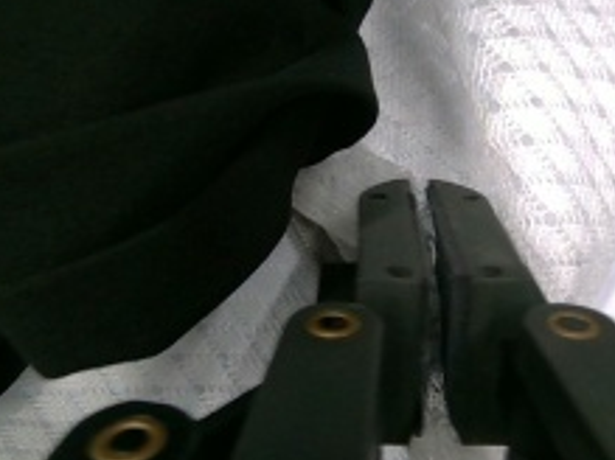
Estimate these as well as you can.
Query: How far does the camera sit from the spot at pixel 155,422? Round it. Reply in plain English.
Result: From the lens, the spot at pixel 155,422 is about 6 cm away.
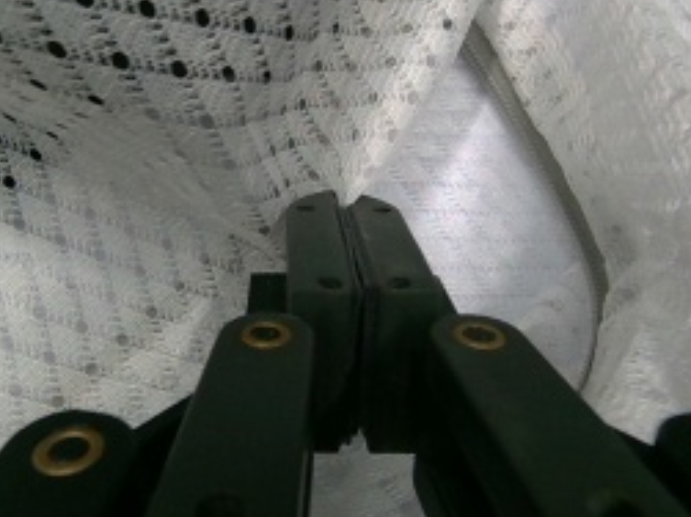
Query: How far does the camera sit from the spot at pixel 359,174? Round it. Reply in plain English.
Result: From the lens, the spot at pixel 359,174 is about 11 cm away.
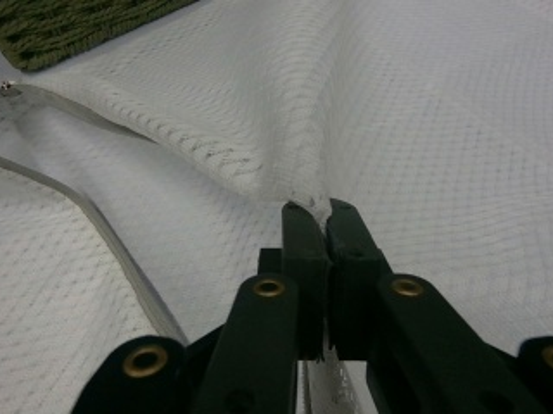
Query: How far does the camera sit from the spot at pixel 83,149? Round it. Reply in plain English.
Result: From the lens, the spot at pixel 83,149 is about 22 cm away.
